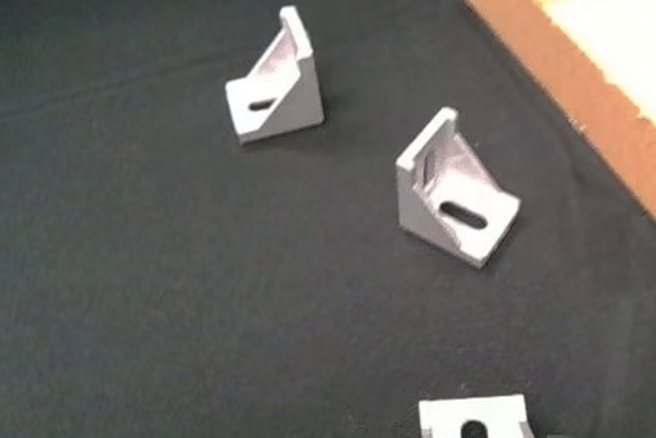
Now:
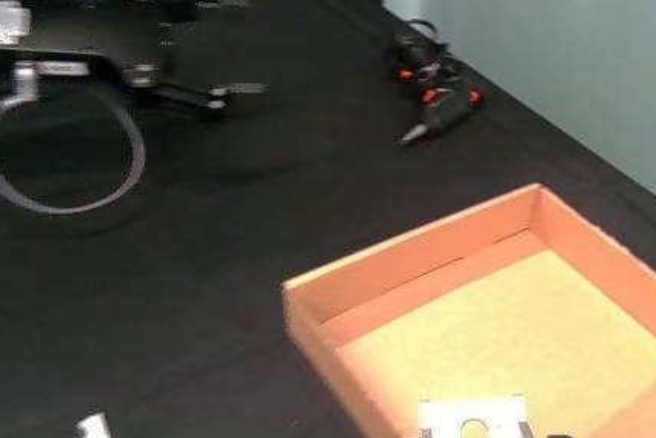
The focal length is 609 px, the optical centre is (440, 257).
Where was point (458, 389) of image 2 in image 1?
[638, 61]
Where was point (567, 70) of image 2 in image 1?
out of view
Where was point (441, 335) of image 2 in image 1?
[622, 15]
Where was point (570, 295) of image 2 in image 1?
out of view
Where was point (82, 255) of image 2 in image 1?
out of view
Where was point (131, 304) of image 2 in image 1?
out of view
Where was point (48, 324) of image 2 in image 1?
out of view
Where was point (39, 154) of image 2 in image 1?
out of view
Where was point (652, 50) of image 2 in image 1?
out of view
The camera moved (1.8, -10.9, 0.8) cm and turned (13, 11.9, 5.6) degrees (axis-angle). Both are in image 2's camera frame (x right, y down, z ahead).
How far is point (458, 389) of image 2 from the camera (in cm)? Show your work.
In image 1: (638, 61)
Lens distortion: small
Without the rotation = (638, 61) rotated by (-13, -11.9, -5.6) degrees = (487, 200)
Parallax in y = 200 − 389 = -189 px
Pixels from centre = 200 − 257 = -57 px
Depth = (focal length × move down − pixels from centre × move ahead) ÷ parallax = (609 × (-10.9) − (-57) × 0.8) ÷ (-189) = (-6638.1 − (-45.6)) ÷ (-189) = -6592.5 ÷ (-189) = 34.9 cm
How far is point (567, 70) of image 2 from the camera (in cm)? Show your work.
In image 1: out of view, so can't triangulate
Depth by eye ≈ 91.2 cm
